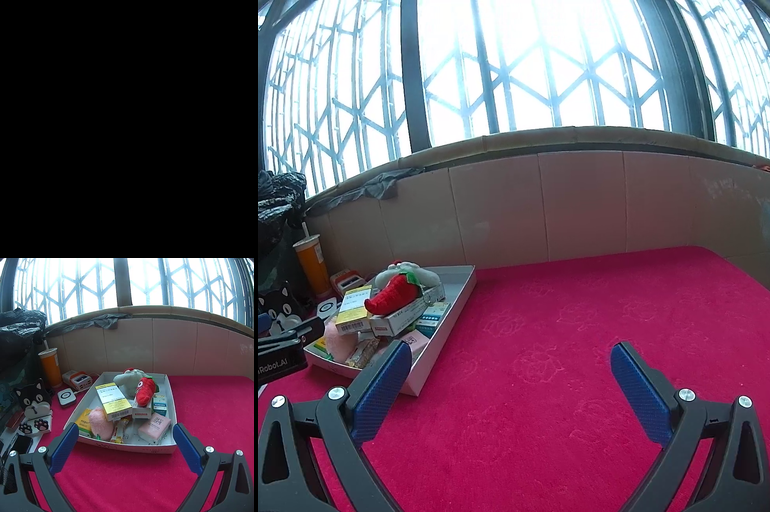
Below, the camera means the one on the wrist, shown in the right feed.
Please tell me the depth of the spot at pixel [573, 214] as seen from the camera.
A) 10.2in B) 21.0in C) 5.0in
B

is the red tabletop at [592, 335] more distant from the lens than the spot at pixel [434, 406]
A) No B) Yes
B

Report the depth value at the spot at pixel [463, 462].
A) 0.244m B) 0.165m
B

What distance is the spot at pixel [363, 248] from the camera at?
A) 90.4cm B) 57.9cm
B

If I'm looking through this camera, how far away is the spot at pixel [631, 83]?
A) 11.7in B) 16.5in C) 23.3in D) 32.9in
C

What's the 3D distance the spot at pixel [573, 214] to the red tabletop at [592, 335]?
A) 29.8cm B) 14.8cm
A

